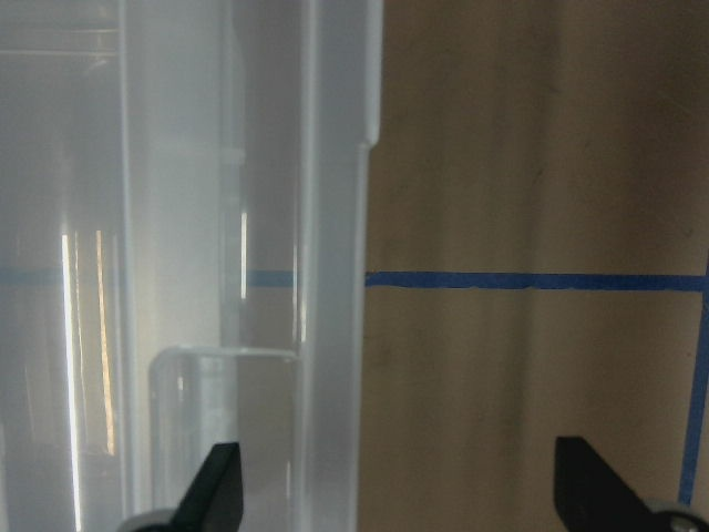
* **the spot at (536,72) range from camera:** 0.30 m.
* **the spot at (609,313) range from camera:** 0.32 m.
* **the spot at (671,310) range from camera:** 0.32 m.
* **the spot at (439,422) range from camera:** 0.33 m.
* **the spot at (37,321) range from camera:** 0.30 m.
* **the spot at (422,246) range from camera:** 0.32 m.
